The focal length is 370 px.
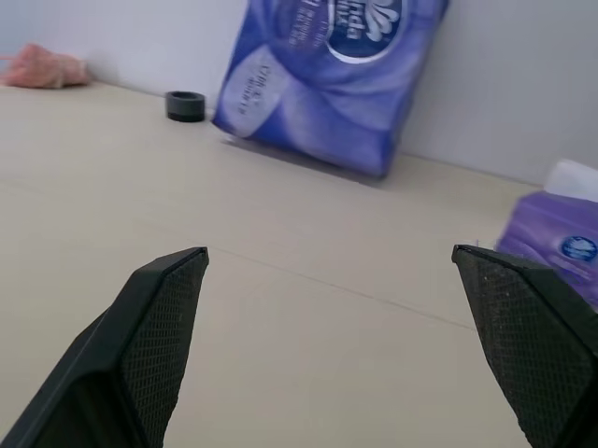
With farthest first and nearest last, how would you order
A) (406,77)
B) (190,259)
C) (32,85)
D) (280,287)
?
(32,85) > (406,77) > (280,287) > (190,259)

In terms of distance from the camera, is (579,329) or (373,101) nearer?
(579,329)

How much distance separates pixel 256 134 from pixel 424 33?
9.46 inches

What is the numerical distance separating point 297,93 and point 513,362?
1.465ft

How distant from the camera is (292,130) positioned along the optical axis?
1.555 ft

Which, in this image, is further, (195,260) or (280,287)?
(280,287)

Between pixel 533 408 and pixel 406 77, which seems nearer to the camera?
pixel 533 408

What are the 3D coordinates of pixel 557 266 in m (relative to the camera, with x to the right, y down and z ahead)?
(0.234, 0.038, 0.327)

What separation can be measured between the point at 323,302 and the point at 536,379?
0.620 feet

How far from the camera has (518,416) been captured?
75 mm

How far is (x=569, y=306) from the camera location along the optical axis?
6.6 centimetres

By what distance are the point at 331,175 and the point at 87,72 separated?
0.578 meters

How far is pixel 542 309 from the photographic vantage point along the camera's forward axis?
6.7cm

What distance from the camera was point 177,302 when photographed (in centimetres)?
8.0

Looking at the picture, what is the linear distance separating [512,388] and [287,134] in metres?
0.430

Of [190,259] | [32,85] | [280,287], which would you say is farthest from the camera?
[32,85]

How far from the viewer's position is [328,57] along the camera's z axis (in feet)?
1.532

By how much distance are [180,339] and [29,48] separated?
786mm

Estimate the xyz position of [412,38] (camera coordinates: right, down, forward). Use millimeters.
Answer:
(142, -224, 443)

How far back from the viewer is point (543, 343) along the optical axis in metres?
0.067

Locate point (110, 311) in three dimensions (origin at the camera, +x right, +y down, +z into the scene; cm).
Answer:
(-3.3, 1.6, 6.6)

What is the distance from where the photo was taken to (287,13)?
0.482 metres

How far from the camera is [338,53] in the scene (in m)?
0.464
